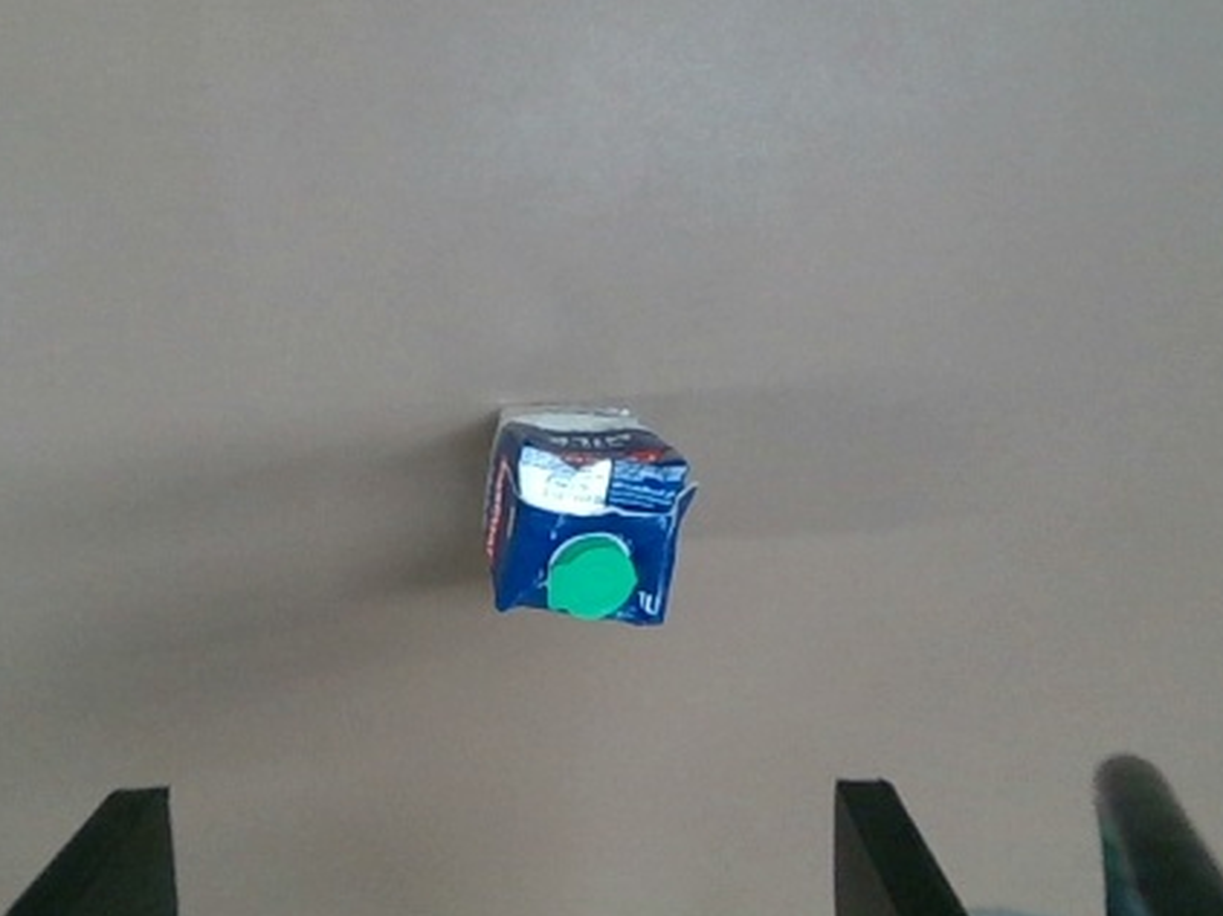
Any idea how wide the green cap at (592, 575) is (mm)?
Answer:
33 millimeters
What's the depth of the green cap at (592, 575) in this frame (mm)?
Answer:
422 millimeters
